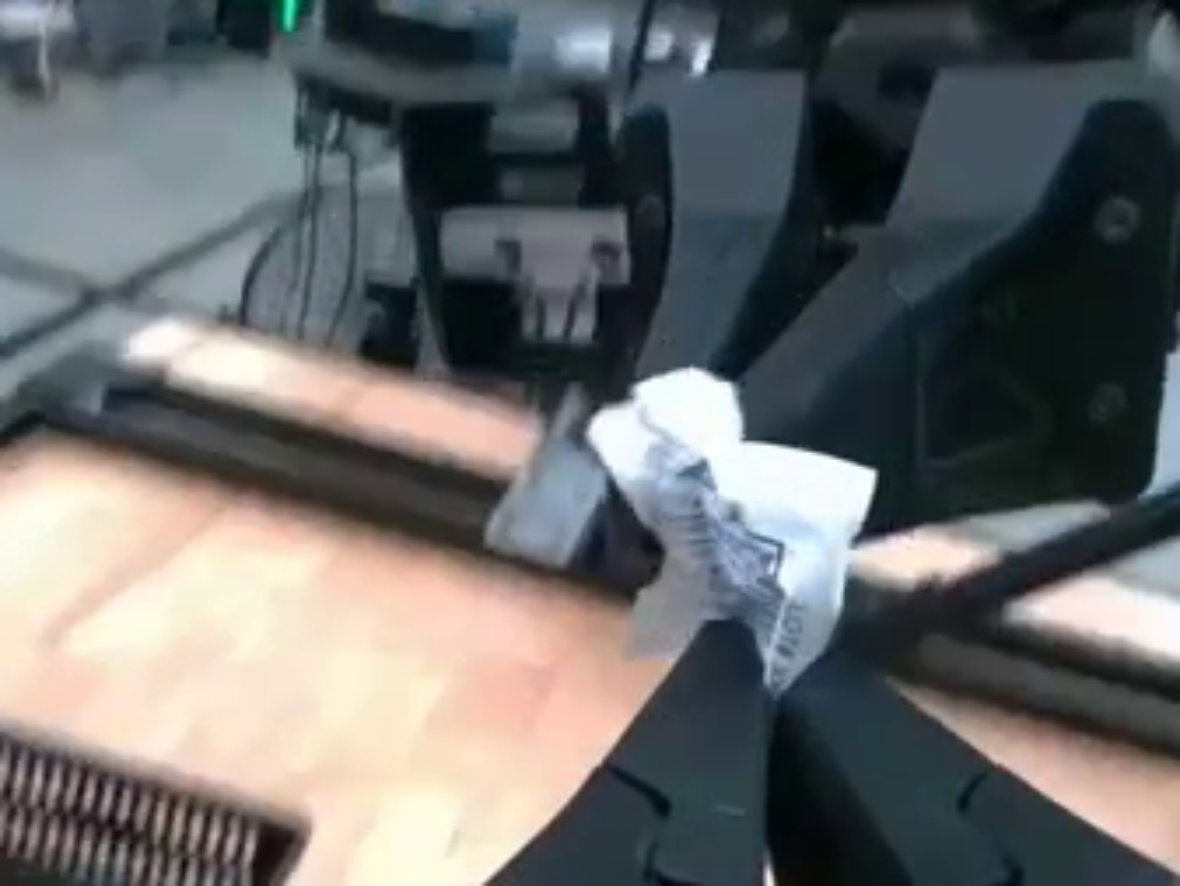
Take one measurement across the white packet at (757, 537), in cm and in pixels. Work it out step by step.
Actual size ≈ 2.2 cm
Endpoints: (627, 500), (849, 563)
Apparent size = √((849 - 627)² + (563 - 500)²) = 231 px
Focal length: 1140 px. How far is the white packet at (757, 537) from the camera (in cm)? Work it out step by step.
Depth = focal length × actual size / apparent size = 1140 × 2.2 / 231 = 10.9 cm
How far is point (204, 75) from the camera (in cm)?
422.4
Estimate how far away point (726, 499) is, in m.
0.105
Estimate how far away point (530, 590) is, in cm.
62.7
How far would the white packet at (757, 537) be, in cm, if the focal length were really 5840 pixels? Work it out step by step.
Depth = focal length × actual size / apparent size = 5840 × 2.2 / 231 = 55.6 cm
